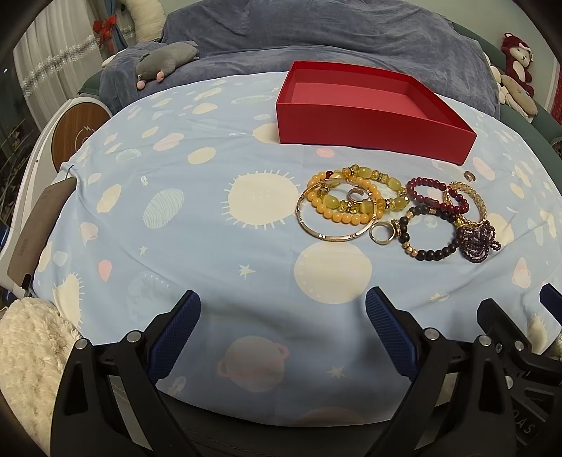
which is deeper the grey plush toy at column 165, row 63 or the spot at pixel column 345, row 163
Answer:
Looks like the grey plush toy at column 165, row 63.
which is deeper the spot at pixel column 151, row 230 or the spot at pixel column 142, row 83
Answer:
Looks like the spot at pixel column 142, row 83.
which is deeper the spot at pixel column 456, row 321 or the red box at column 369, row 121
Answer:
Looks like the red box at column 369, row 121.
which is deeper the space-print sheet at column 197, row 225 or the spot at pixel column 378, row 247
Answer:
Looks like the space-print sheet at column 197, row 225.
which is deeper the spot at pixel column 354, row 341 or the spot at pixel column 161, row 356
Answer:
Looks like the spot at pixel column 354, row 341.
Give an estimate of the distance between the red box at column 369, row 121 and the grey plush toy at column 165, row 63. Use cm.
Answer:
Roughly 114.6 cm in a straight line.
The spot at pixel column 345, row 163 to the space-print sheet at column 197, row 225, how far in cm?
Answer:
Somewhere around 15.1 cm.
